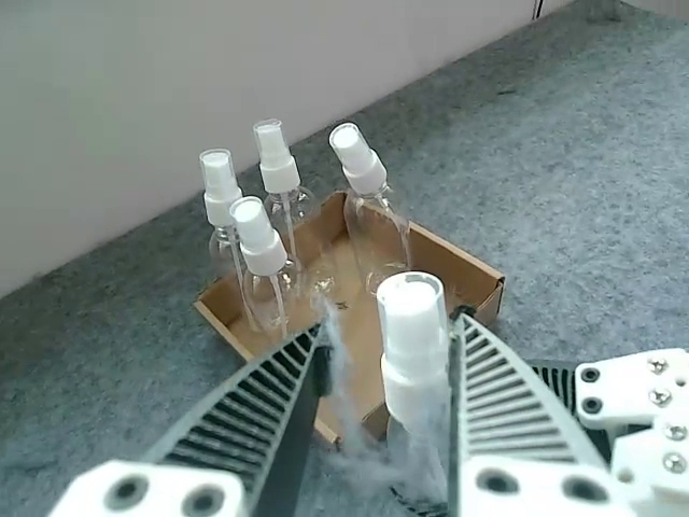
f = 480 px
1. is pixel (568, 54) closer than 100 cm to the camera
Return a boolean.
true
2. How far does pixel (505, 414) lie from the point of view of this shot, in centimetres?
9.3
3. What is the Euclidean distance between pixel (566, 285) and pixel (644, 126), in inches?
8.7
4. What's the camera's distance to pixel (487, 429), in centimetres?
9.0
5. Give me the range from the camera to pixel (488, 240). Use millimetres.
394
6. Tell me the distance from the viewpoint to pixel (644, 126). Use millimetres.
463
